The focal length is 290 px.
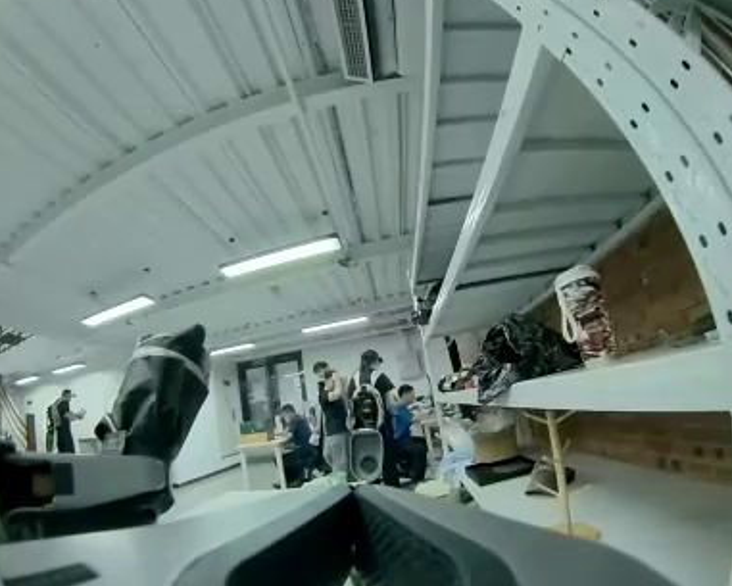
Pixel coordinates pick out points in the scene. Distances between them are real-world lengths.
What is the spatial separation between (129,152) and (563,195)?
247.9cm

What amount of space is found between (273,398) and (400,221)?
392.1 centimetres

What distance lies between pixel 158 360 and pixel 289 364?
5.29 m

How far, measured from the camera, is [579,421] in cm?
113.1

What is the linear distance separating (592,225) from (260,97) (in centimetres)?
184.8

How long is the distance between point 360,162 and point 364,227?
0.94 meters

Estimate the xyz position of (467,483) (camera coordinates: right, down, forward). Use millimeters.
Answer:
(479, 853, 1105)

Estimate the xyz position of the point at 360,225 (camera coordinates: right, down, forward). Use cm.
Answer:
(-6.2, -73.7, 319.4)

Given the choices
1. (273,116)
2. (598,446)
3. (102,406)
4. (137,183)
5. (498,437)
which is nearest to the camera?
(598,446)

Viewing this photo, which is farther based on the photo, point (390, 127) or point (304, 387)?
point (304, 387)

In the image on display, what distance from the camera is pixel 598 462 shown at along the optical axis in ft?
2.93

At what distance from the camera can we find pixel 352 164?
92.88 inches

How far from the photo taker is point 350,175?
2488 mm

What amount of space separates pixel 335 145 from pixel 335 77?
60.7 centimetres

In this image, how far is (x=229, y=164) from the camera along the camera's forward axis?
207.0 centimetres

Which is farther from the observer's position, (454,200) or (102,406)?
(102,406)

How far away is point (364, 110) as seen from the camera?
1911 mm

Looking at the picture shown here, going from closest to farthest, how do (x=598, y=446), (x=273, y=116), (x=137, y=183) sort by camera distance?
1. (x=598, y=446)
2. (x=273, y=116)
3. (x=137, y=183)

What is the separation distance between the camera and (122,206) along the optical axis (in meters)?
2.05

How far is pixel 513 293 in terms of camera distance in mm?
1328

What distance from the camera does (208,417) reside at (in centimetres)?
507.1

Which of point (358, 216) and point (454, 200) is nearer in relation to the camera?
point (454, 200)

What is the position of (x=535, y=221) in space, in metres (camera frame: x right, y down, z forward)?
(0.468, -0.211, 0.756)
